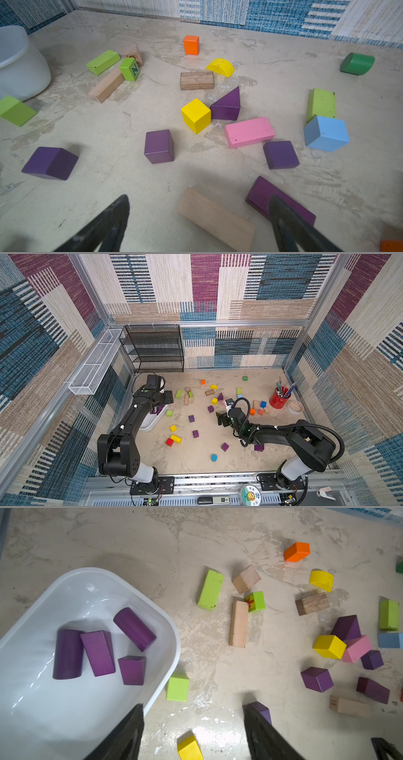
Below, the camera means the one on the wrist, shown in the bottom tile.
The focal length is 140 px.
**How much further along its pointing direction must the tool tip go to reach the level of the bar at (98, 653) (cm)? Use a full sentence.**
Counting only the direction the gripper points, the bar at (98, 653) is ahead of the jaw tips by 9.9 cm.

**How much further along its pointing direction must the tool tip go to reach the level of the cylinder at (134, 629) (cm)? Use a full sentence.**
Counting only the direction the gripper points, the cylinder at (134, 629) is ahead of the jaw tips by 11.2 cm.

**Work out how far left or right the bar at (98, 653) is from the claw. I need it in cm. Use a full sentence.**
The TCP must translate sideways to align with the bar at (98, 653), by 13.4 cm left.

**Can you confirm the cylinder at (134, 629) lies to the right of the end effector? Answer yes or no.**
No.

